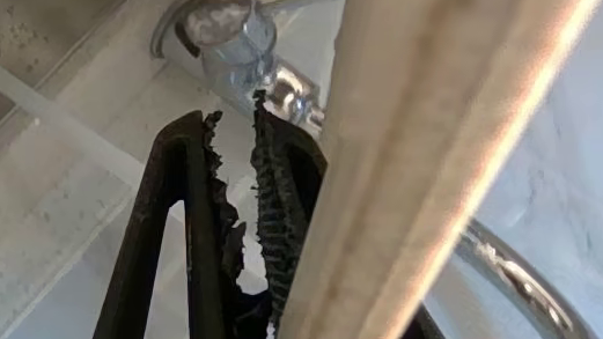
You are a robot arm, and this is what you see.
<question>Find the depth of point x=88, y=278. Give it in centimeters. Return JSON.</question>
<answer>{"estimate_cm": 49.8}</answer>
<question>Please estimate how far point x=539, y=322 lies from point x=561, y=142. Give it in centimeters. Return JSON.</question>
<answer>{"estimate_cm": 17.5}</answer>
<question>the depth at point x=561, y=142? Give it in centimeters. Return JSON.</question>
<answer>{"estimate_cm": 57.1}</answer>
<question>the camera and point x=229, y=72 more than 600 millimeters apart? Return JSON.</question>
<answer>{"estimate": false}</answer>
